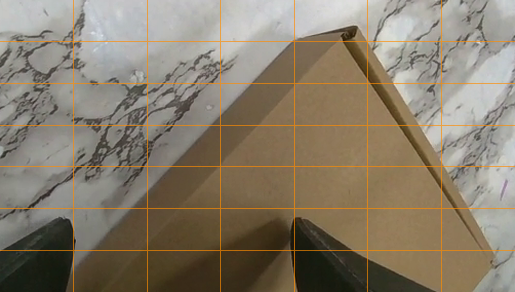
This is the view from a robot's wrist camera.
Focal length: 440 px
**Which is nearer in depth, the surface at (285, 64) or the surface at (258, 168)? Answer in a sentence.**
Pretty sure it's the surface at (258, 168).

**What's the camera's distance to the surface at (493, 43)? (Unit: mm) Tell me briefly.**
Maybe 241 mm.

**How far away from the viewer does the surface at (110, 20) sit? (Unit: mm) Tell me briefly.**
Looks like 149 mm.

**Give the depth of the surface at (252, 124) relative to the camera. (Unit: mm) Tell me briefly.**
149 mm, roughly.

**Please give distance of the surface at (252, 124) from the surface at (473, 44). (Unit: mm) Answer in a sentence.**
I get 143 mm.

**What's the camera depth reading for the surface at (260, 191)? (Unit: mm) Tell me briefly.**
About 148 mm from the camera.

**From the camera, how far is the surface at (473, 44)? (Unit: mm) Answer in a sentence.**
It's roughly 235 mm from the lens.

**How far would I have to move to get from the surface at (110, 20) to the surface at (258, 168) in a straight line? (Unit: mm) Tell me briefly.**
Best guess: 71 mm.

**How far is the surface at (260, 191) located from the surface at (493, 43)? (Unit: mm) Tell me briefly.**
Looks like 163 mm.

